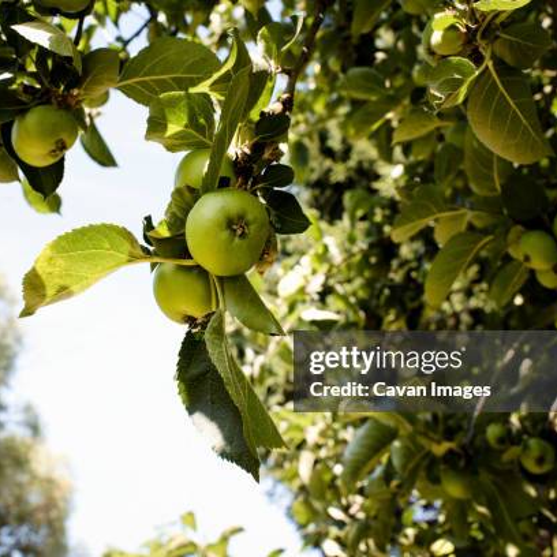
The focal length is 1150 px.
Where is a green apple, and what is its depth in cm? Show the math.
Pixel: (227, 231)
Endpoints: (213, 273), (240, 190)
Apparent size = sqrt((240 - 213)^2 + (273 - 190)^2) = 87 px
Actual size: about 5.2 cm
Depth = focal length * actual size / apparent size = 1150 * 5.2 / 87 = 68.7 cm
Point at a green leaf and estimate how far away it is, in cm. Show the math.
Pixel: (212, 406)
Endpoints: (182, 343), (257, 479)
Apparent size = sqrt((257 - 182)^2 + (479 - 343)^2) = 155 px
Actual size: about 9.9 cm
Depth = focal length * actual size / apparent size = 1150 * 9.9 / 155 = 73.5 cm
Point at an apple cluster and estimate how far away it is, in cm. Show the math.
Pixel: (210, 240)
Endpoints: (184, 322), (230, 159)
Apparent size = sqrt((230 - 184)^2 + (322 - 159)^2) = 169 px
Actual size: about 10.2 cm
Depth = focal length * actual size / apparent size = 1150 * 10.2 / 169 = 69.4 cm
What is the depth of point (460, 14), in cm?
86.9
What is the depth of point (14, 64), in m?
0.886
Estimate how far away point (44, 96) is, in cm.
85.8
